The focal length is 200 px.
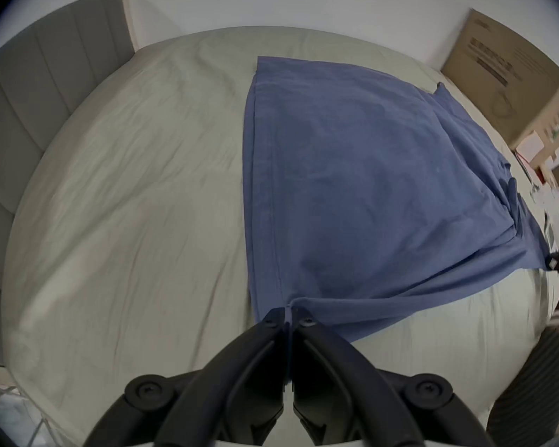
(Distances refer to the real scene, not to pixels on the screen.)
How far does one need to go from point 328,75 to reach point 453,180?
270 mm

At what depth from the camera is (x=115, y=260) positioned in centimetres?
14.4

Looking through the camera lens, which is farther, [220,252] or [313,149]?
[313,149]

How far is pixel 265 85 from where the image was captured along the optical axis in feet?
0.85

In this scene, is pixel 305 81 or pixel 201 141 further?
pixel 305 81

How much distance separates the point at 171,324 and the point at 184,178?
13.6 cm

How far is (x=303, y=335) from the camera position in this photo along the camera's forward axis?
0.248 ft

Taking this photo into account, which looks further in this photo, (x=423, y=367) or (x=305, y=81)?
(x=305, y=81)

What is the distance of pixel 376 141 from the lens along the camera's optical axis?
221mm

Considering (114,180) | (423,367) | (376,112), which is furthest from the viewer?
(376,112)

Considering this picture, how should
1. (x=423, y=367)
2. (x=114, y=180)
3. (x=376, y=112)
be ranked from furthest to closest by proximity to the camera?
(x=376, y=112) > (x=114, y=180) > (x=423, y=367)

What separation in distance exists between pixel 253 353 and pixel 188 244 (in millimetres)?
118

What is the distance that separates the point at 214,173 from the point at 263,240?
8.4 cm

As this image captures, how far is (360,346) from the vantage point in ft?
0.45

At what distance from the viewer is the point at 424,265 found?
0.16m

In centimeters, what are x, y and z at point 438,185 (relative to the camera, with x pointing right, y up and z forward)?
(20.5, 5.1, 20.2)

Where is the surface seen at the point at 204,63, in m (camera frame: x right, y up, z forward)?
(-0.163, 0.342, 0.318)

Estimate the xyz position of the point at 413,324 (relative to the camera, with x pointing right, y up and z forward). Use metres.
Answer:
(0.125, -0.095, 0.144)

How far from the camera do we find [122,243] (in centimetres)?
15.1

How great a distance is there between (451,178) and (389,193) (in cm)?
12.8

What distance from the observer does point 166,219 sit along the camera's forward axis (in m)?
0.16

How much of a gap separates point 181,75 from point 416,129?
432 millimetres

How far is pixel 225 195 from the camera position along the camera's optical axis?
0.18 metres
